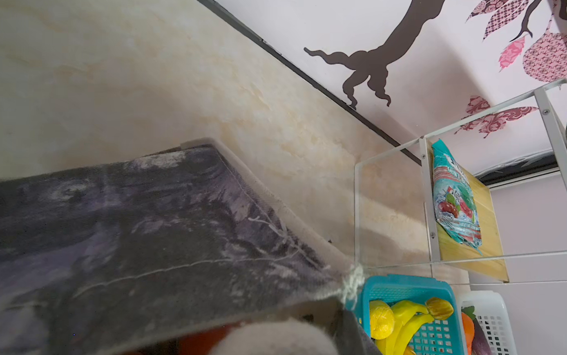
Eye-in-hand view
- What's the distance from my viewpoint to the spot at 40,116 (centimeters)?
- It's 30.8cm away.
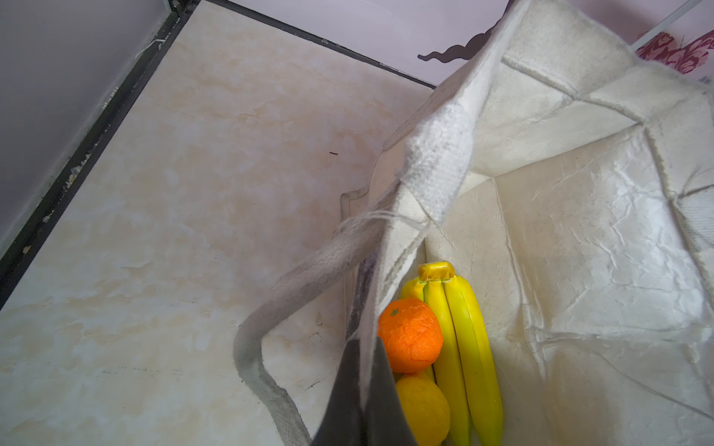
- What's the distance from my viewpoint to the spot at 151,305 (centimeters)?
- It's 25.7cm away.
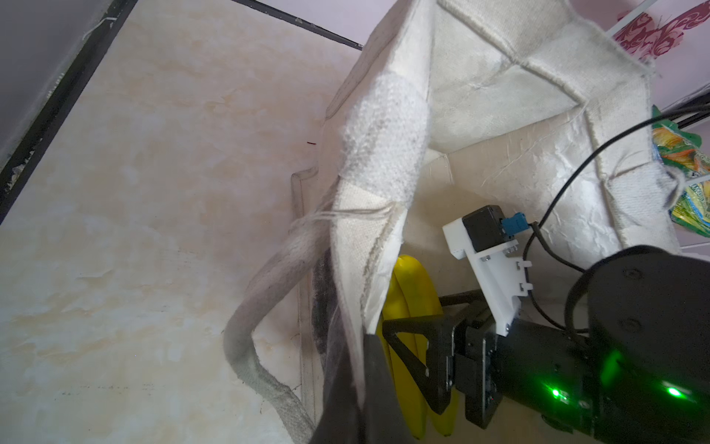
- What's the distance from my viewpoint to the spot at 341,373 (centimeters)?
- It's 7.3cm away.
